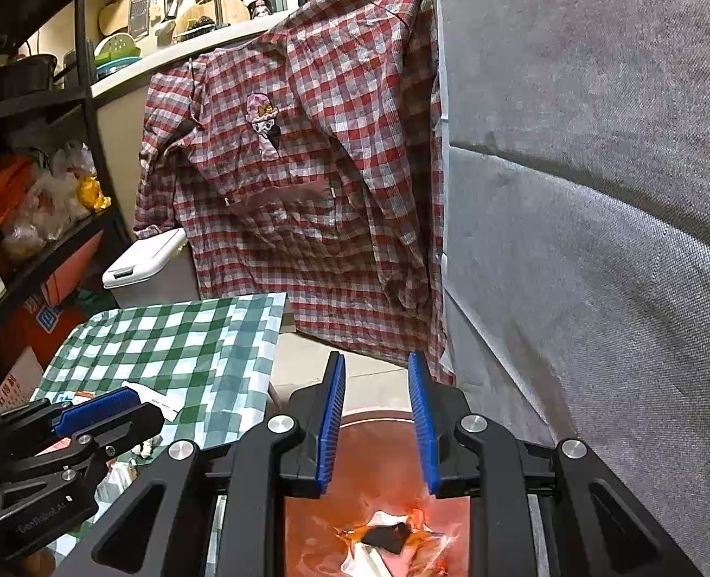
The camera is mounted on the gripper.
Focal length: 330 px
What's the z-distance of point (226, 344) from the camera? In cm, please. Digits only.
43.3
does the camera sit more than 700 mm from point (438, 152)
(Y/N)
N.
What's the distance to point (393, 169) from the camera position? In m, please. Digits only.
0.427
